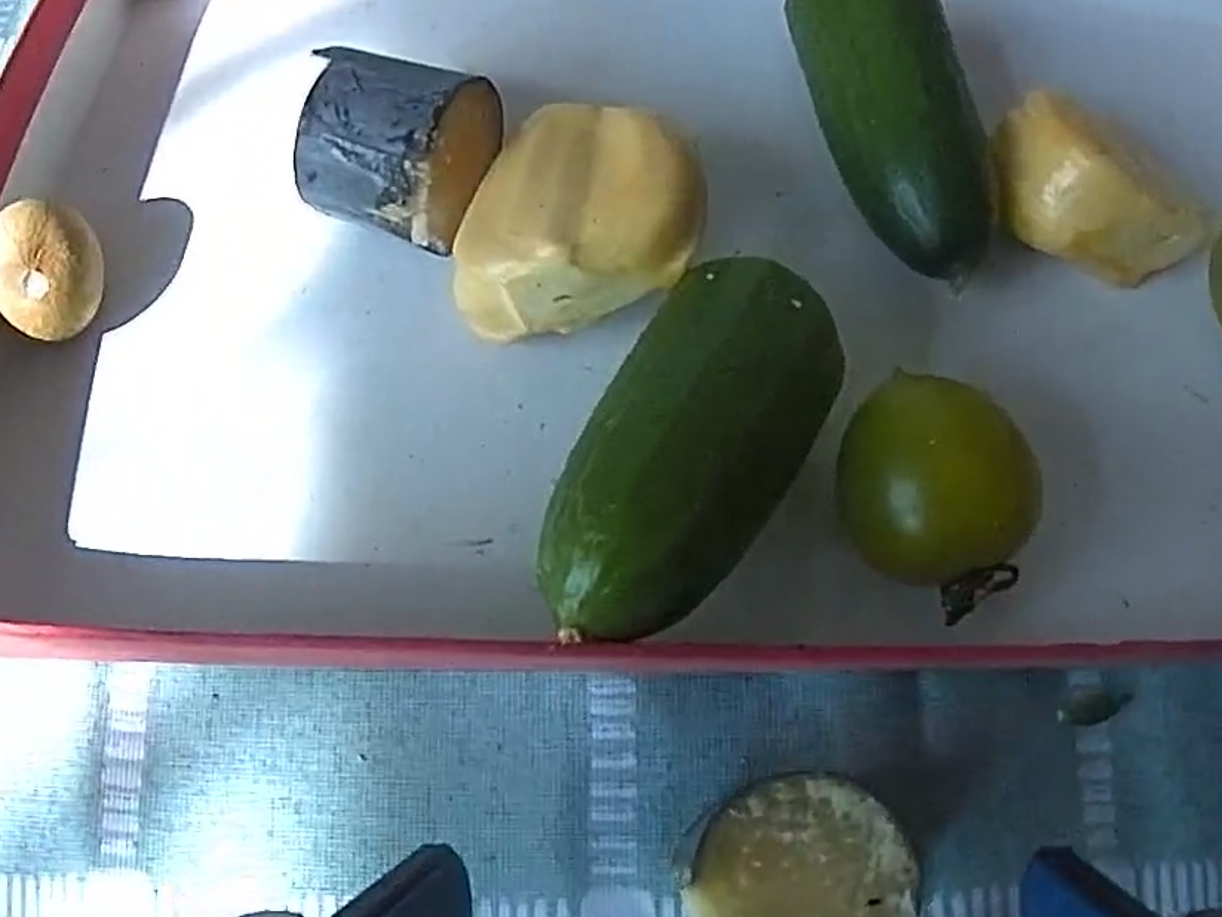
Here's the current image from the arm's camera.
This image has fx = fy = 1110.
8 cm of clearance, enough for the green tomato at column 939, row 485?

yes

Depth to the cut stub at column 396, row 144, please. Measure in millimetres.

It's roughly 177 mm from the lens.

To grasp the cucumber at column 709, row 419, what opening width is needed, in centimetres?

Somewhere near 3.2 cm.

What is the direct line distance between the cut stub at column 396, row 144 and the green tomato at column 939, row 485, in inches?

Roughly 4.4 in in a straight line.

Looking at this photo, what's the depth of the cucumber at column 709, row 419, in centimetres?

16.6 cm, roughly.

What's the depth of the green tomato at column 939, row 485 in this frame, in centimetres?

Around 17.5 cm.

